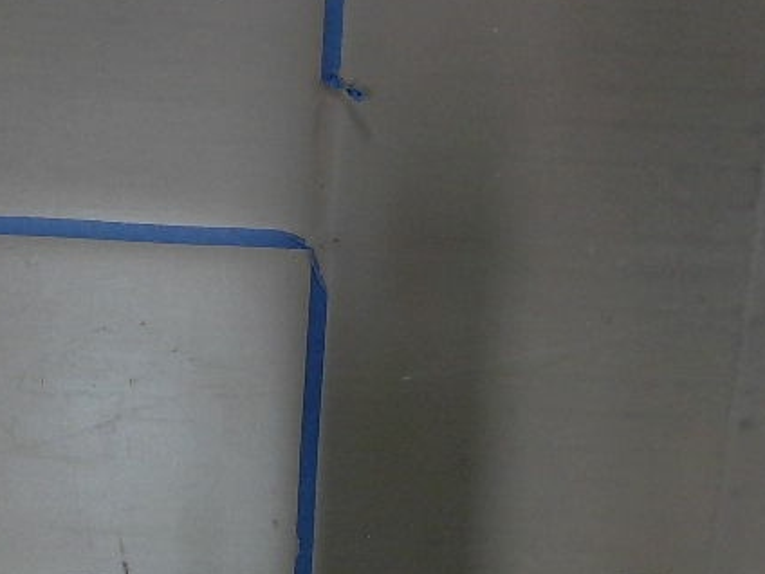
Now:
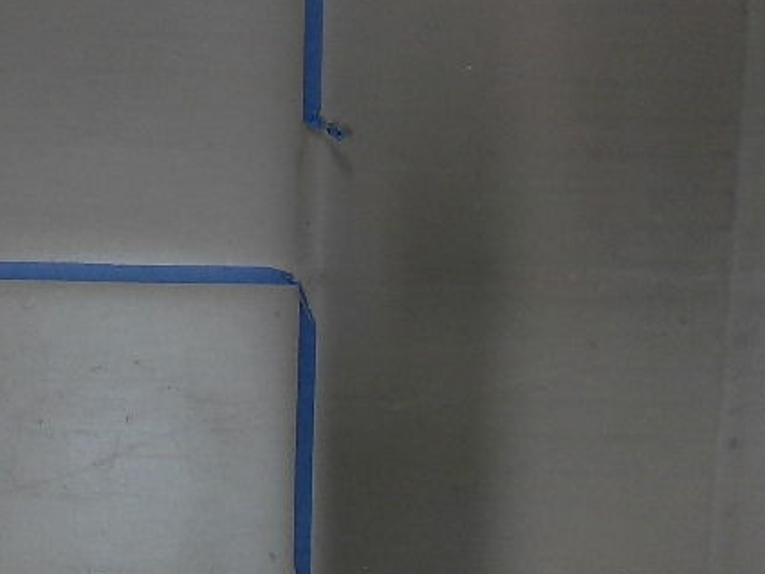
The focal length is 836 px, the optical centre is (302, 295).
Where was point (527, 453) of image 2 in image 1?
[536, 428]
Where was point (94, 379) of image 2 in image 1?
[98, 340]
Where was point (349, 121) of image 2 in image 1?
[368, 83]
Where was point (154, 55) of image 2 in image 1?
[168, 5]
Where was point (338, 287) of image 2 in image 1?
[351, 254]
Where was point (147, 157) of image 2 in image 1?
[157, 113]
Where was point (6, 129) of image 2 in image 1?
[12, 78]
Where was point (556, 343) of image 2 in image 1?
[571, 318]
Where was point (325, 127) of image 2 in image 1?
[344, 87]
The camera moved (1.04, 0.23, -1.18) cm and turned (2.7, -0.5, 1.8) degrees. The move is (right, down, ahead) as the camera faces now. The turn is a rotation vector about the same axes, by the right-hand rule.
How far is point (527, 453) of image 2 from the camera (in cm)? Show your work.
Same point in image 1: (536, 428)
Lens distortion: small
With the camera's turn undone = (536, 428) rotated by (-2.7, 0.5, -1.8) degrees = (551, 461)
Disparity in x = 551 - 527 = 24 px
Pixels from centre = 551 - 302 = 249 px
Depth = (focal length × move right - pixels from centre × move ahead) / disparity = (836 × 1.04 - 249 × (-1.18)) / 24 = (869.44 - (-293.82)) / 24 = 1163.26 / 24 = 48.5 cm
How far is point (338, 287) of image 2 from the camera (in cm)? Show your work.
Same point in image 1: (351, 254)
Lens distortion: small
With the camera's turn undone = (351, 254) rotated by (-2.7, 0.5, -1.8) degrees = (358, 292)
Disparity in x = 358 - 338 = 20 px
Pixels from centre = 358 - 302 = 56 px
Depth = (focal length × move right - pixels from centre × move ahead) / disparity = (836 × 1.04 - 56 × (-1.18)) / 20 = (869.44 - (-66.08)) / 20 = 935.52 / 20 = 46.8 cm
